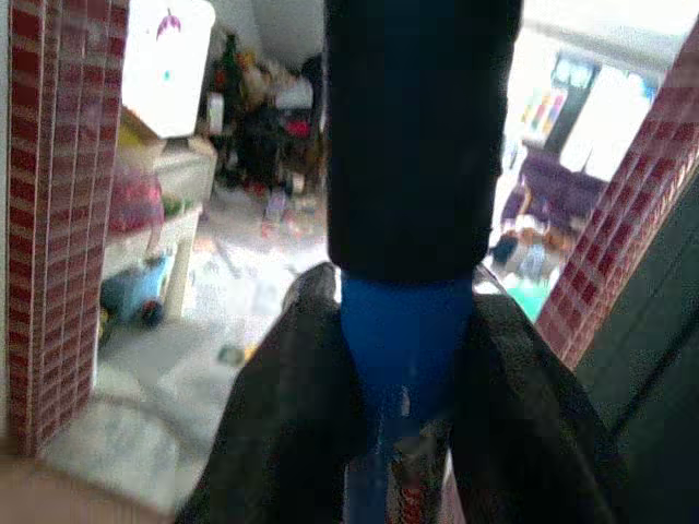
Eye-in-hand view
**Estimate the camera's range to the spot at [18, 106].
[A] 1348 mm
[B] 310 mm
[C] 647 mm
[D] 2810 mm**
C

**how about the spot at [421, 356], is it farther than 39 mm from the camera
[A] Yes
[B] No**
A

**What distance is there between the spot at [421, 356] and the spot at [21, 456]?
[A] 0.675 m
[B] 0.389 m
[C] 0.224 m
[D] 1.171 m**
D

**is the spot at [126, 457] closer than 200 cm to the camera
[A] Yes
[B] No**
A

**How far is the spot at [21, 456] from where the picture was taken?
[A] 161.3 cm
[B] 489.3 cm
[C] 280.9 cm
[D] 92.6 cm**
D

